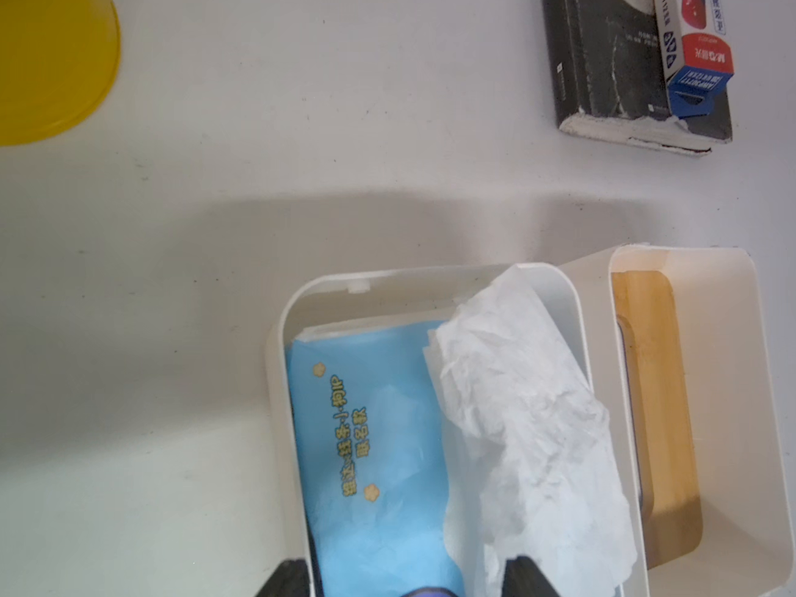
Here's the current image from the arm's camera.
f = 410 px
Input: Would the card packet @ (696,46) have to move rightward in the image to sit directly above or below the pack @ (375,458)?
Output: no
Input: Discarding the one that sits lower in the picture, which of the pack @ (375,458) or the card packet @ (696,46) is kept?
Output: the card packet
Input: False or true: from the camera, it is false that the card packet @ (696,46) is right of the pack @ (375,458)?
Output: false
